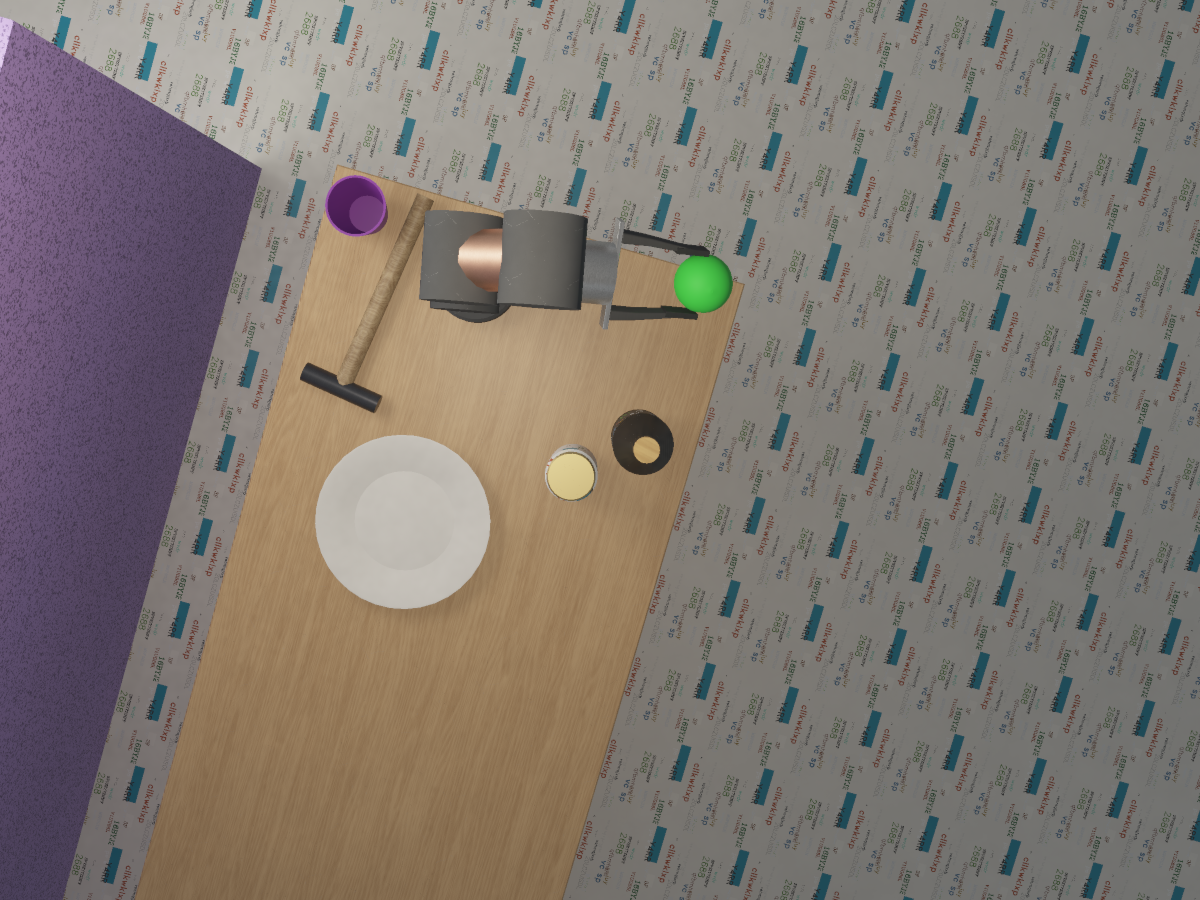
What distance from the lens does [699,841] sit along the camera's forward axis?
8.189 feet

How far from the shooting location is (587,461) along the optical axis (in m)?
1.69

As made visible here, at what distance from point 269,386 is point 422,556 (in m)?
0.75

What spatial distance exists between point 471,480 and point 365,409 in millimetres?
174

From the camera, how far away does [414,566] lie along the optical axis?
1.84m

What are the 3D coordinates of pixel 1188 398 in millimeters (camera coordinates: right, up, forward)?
(1081, 95, 2448)

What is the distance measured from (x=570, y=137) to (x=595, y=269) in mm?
1043

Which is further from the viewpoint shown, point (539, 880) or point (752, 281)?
point (752, 281)

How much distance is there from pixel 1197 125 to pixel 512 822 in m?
1.73

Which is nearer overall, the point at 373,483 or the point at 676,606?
the point at 373,483

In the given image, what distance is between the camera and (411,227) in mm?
1791

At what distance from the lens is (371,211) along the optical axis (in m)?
1.81

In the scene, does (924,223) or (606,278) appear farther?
(924,223)

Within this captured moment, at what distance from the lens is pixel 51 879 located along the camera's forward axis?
2.39 meters

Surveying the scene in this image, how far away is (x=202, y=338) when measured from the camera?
2.36 metres

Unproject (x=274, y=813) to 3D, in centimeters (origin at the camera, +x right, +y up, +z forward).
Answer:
(-45.6, -50.9, 186.6)

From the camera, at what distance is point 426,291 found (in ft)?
4.64
